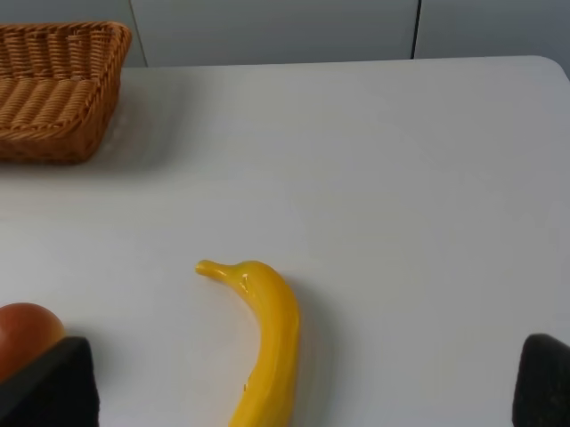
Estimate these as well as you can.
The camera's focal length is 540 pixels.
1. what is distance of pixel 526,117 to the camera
56.6 centimeters
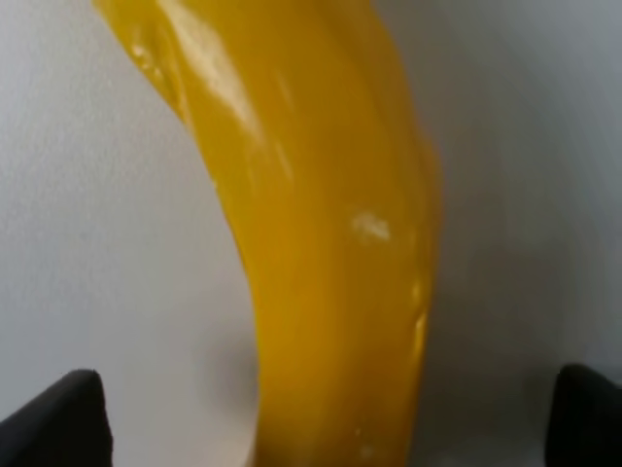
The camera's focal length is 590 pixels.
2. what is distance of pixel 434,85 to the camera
10.8 centimeters
